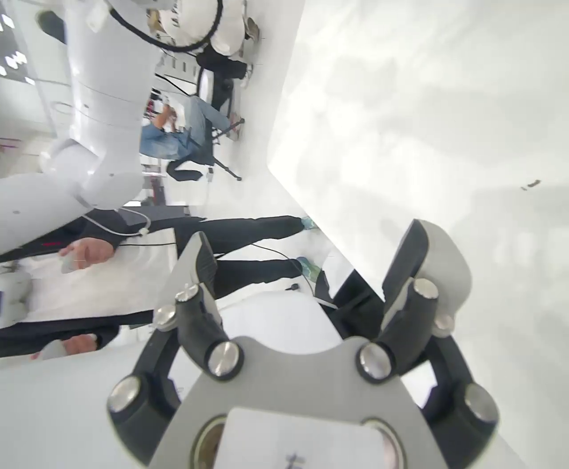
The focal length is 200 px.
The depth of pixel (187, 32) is 155.7 centimetres.
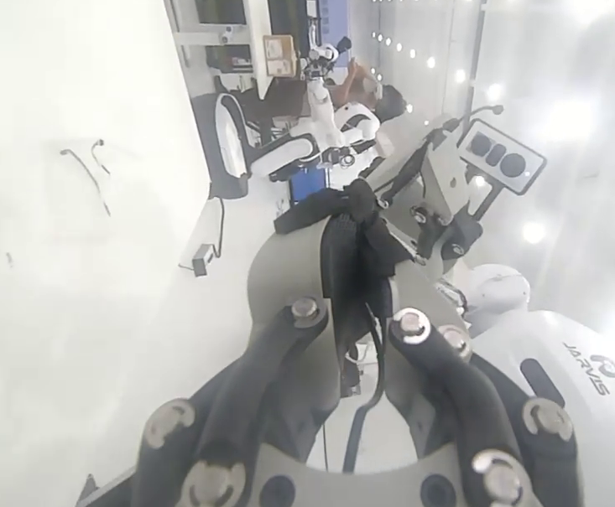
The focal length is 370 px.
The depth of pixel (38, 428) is 35.1 centimetres.
